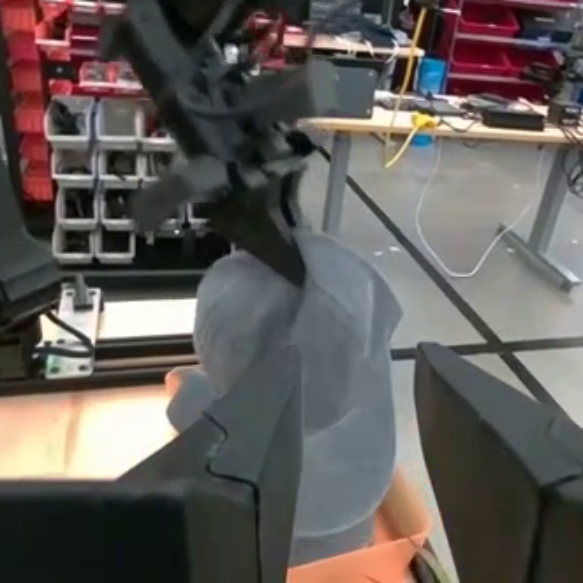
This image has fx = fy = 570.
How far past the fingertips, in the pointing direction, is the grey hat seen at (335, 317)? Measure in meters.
Approximately 0.247 m

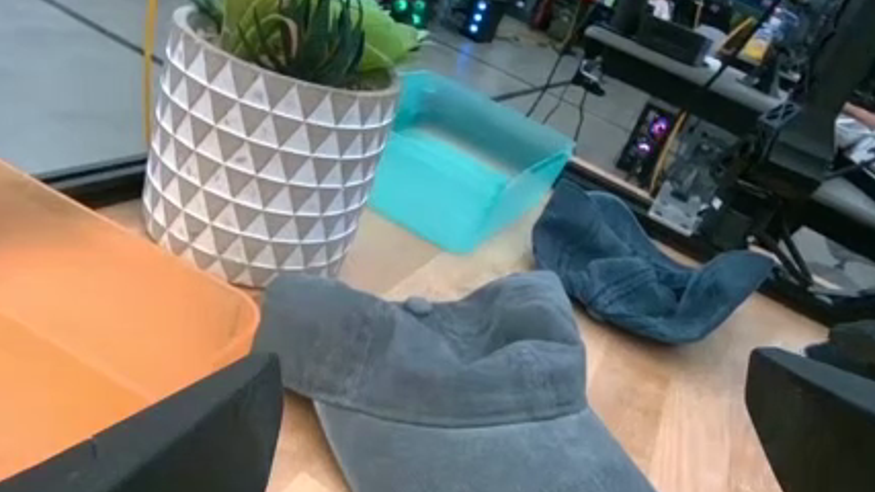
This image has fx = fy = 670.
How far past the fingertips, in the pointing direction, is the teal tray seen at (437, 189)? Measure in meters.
Approximately 0.393 m

